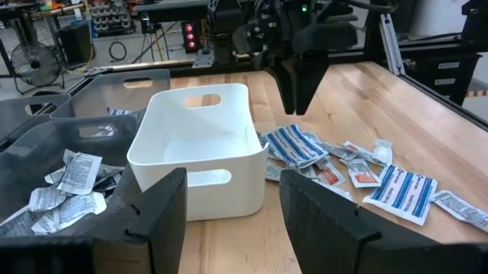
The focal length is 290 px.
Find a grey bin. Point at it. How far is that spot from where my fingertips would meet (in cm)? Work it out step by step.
Where the fingertips would meet: pixel (236, 181), depth ~ 11.0 cm
Grey bin: pixel (105, 95), depth ~ 55.6 cm
Ahead = object depth - fingertip depth = 55.6 - 11.0 = 44.6 cm
Right of the fingertips ~ -20.8 cm
Down from the fingertips ~ -8.6 cm
Straight-line distance = sqrt(ahead**2 + right**2 + down**2) = sqrt(44.6**2 + (-20.8)**2 + (-8.6)**2) = 50.0 cm
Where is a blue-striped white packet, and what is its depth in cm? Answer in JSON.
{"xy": [295, 149], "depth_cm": 38.0}
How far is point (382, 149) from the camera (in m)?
0.37
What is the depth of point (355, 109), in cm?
49.7
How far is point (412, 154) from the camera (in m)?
0.36
